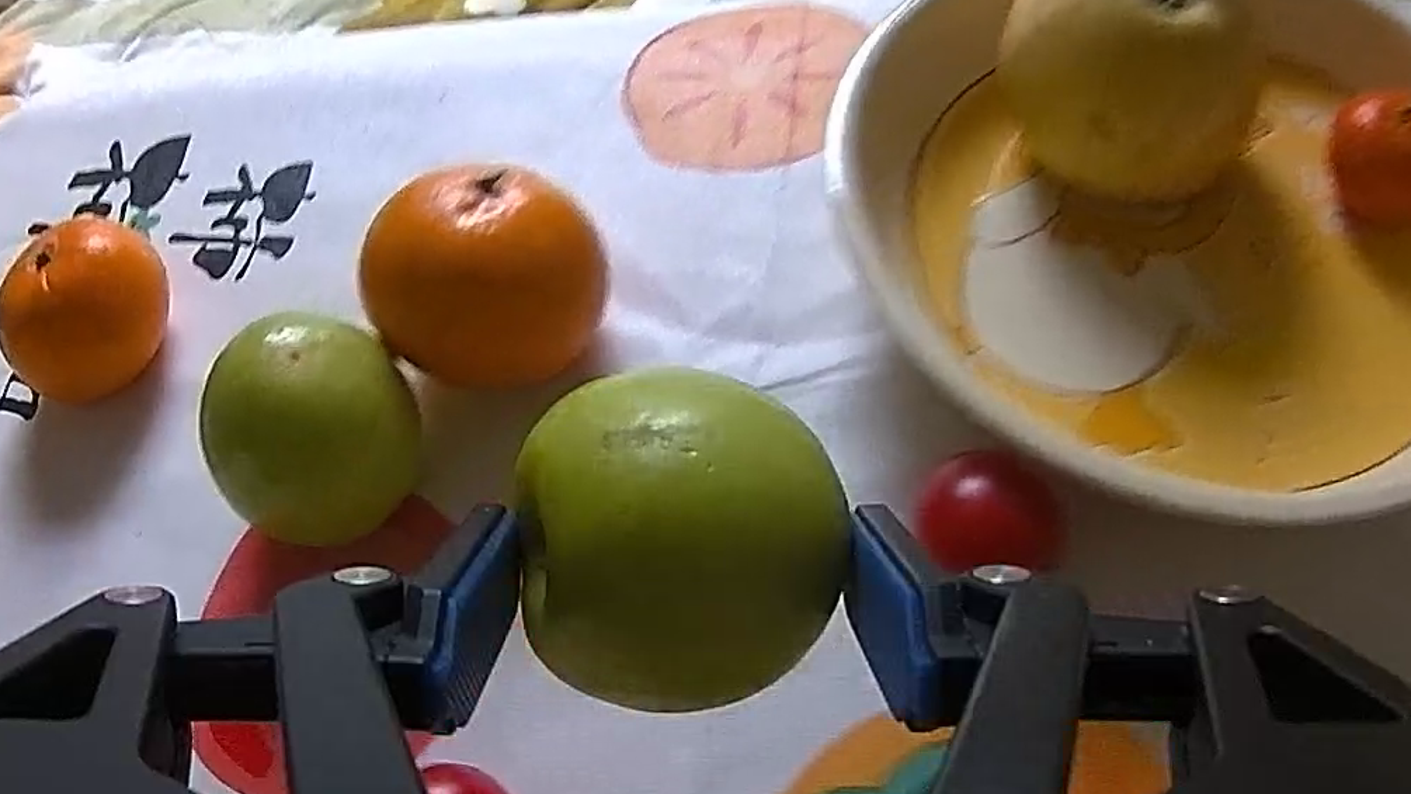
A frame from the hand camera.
the green apple at (x=685, y=529) width, estimated - 0.04 meters
nearer to lens (the green apple at (x=685, y=529) / the small red fruit at (x=1387, y=141)) - The green apple
camera range to the bowl - 0.29 meters
real distance the small red fruit at (x=1387, y=141) to the bowl at (x=927, y=52) - 0.13 meters
